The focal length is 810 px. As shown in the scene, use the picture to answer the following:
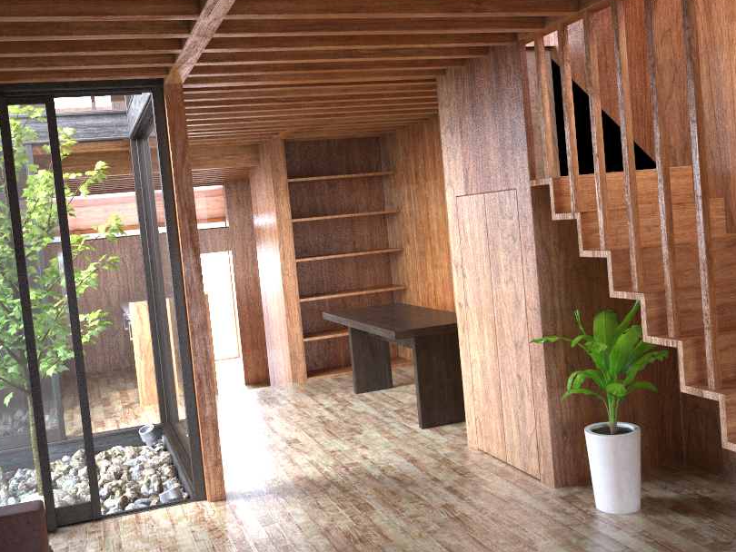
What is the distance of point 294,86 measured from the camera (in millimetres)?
4764

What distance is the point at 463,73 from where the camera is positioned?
461 centimetres

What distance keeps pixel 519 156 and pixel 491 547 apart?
6.29 ft

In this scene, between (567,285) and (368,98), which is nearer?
(567,285)

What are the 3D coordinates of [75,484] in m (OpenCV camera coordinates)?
(-1.56, 1.11, 4.29)

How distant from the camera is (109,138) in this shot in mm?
6180

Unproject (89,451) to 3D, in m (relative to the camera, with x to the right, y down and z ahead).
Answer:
(-1.49, 0.94, 4.29)

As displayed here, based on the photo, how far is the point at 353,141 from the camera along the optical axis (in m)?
8.13

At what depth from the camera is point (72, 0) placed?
2843mm

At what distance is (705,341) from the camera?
10.2 ft

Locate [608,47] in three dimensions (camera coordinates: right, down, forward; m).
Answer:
(1.39, -1.32, 4.68)

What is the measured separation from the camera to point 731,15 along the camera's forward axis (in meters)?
3.81

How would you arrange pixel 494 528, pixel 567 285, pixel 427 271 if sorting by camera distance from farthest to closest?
pixel 427 271 → pixel 567 285 → pixel 494 528

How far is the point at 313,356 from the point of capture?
8.07 meters

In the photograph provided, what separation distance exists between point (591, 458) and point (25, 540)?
249 cm

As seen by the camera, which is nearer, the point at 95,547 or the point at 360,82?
the point at 95,547

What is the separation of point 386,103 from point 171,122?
201 centimetres

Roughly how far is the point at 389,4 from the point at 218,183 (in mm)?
6829

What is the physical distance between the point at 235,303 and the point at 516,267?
619cm

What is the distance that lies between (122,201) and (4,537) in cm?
686

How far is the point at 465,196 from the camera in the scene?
476cm

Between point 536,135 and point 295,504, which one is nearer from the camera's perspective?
point 295,504

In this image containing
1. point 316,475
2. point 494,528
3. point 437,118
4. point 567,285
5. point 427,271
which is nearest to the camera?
point 494,528
